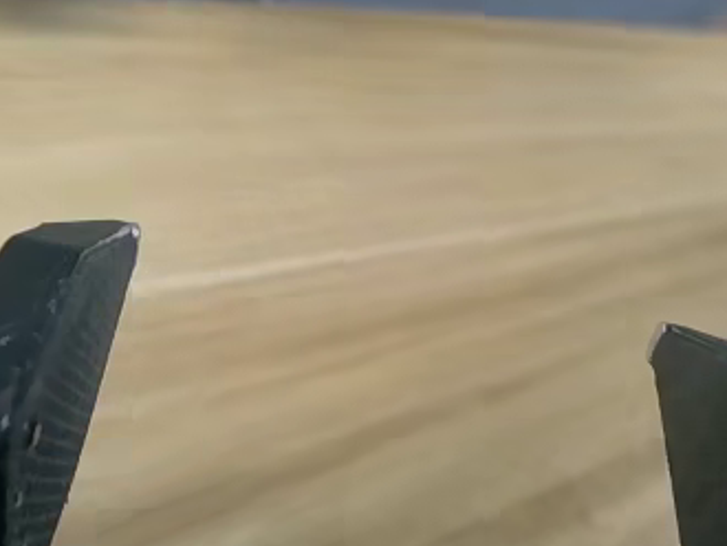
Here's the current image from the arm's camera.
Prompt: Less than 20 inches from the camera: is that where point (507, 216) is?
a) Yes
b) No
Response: a

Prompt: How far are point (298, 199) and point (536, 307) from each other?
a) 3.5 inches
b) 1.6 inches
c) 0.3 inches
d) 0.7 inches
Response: a

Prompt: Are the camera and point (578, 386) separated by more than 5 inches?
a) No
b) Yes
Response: b

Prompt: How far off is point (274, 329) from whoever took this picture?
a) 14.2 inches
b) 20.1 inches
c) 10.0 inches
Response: c

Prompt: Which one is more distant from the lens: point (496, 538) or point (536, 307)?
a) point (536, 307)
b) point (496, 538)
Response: a

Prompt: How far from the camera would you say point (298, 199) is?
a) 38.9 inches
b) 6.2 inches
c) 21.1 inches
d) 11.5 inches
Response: d

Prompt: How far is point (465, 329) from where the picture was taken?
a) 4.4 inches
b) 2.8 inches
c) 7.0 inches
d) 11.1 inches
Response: d

